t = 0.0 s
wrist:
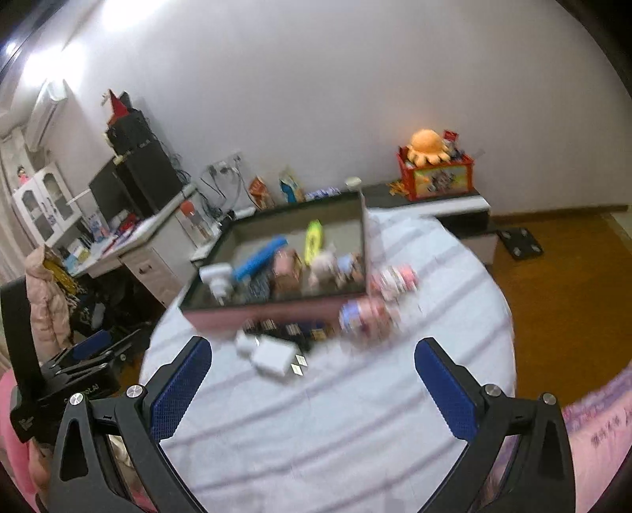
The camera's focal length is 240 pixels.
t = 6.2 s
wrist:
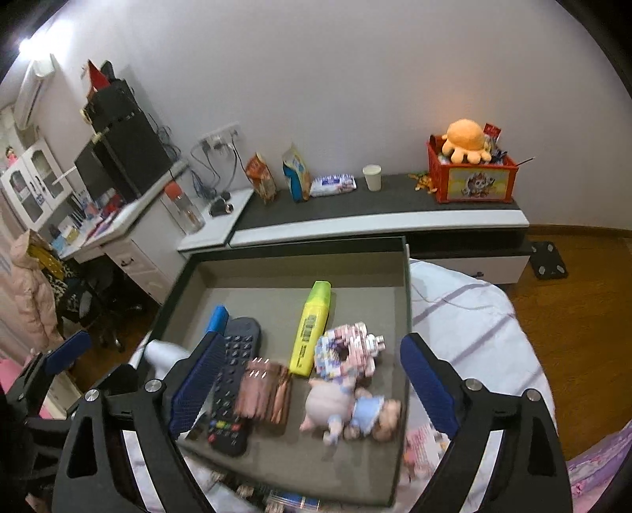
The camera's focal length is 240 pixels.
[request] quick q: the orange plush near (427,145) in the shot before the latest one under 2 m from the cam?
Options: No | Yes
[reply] Yes
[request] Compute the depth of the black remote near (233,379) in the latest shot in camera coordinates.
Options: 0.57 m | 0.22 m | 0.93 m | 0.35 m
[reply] 0.22 m
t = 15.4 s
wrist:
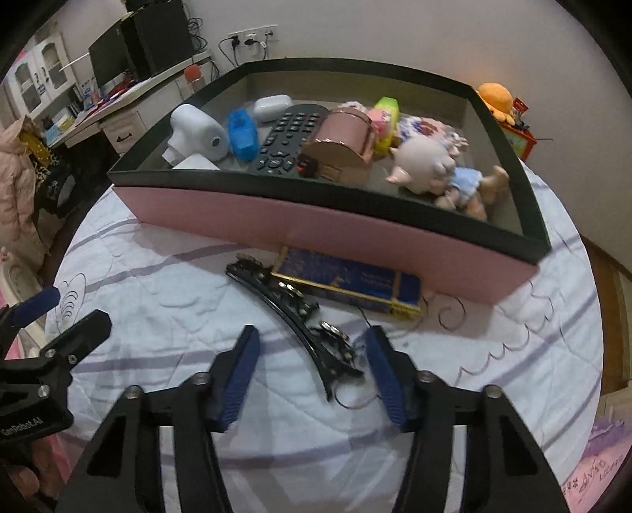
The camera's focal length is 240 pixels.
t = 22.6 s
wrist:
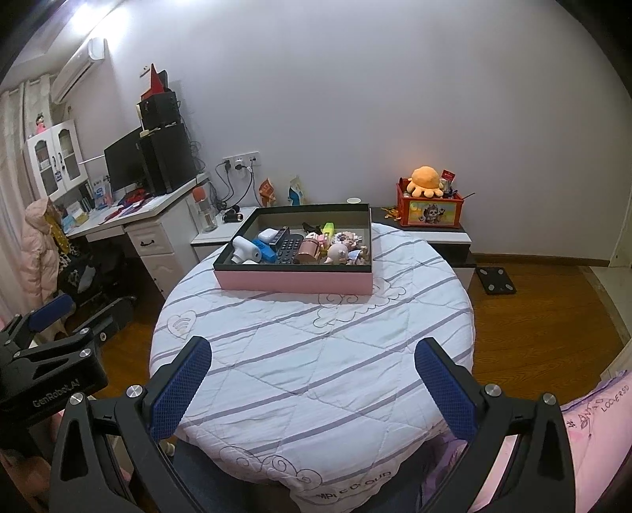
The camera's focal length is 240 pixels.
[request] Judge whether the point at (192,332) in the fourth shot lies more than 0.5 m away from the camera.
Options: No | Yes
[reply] No
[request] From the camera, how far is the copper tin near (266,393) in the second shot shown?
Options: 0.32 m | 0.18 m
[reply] 0.18 m
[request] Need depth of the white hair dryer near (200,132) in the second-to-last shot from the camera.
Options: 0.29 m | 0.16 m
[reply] 0.16 m
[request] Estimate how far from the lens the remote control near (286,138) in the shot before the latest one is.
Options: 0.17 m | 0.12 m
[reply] 0.17 m
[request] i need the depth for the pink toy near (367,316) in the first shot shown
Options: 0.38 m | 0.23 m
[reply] 0.23 m
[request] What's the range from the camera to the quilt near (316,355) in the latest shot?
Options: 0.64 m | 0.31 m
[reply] 0.31 m
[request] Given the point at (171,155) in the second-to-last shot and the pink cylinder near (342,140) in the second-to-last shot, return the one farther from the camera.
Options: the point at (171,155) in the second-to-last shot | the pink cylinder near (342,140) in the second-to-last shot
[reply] the point at (171,155) in the second-to-last shot
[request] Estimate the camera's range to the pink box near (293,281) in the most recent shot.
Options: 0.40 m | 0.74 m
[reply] 0.40 m
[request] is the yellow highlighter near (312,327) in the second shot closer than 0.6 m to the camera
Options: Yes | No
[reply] Yes
